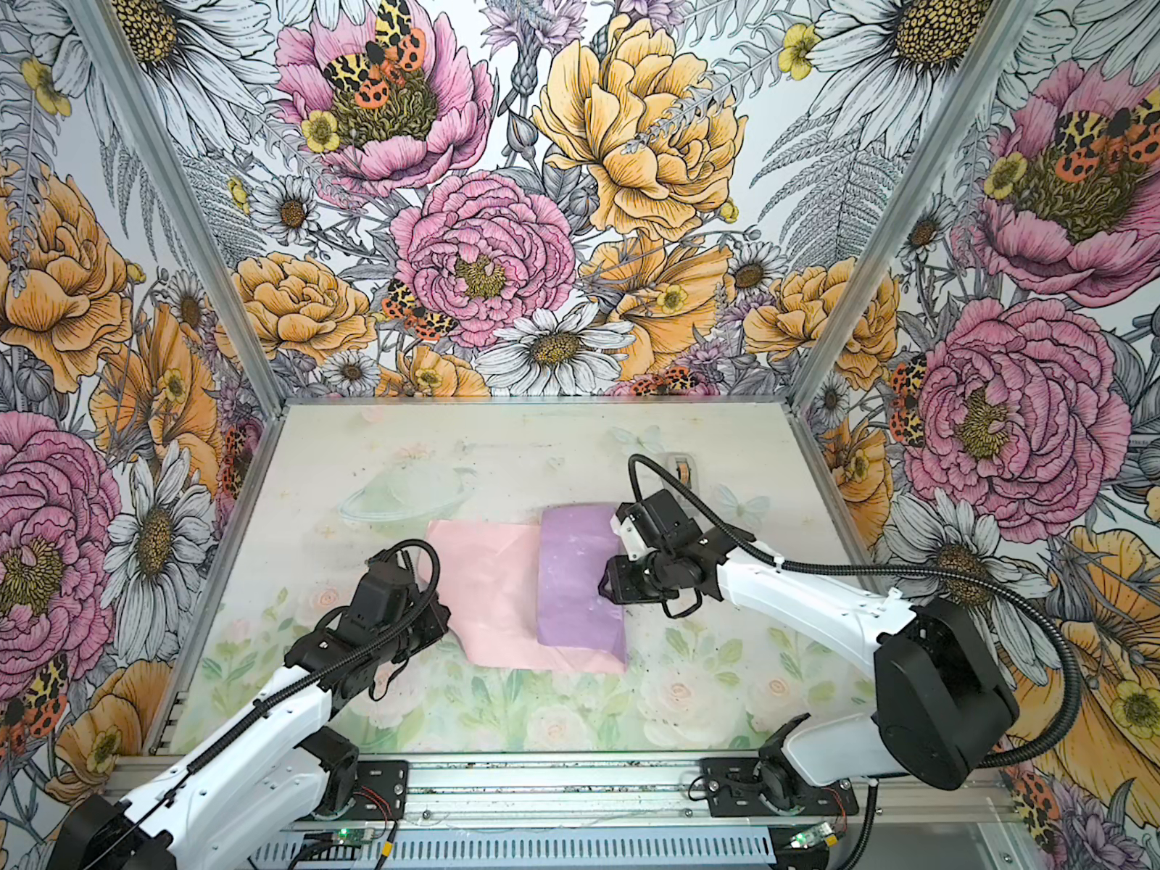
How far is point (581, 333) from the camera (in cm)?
115.4
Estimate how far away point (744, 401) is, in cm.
126.9
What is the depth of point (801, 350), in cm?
120.0
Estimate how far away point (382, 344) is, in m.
1.17
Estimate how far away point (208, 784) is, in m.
0.46
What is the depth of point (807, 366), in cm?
121.0
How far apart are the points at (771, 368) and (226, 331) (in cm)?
115.6
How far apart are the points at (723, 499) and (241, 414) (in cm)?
100.3
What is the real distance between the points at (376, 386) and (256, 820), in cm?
88.4
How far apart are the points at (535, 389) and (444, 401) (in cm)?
21.3
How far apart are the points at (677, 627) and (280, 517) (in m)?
0.75
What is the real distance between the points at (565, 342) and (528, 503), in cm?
35.7
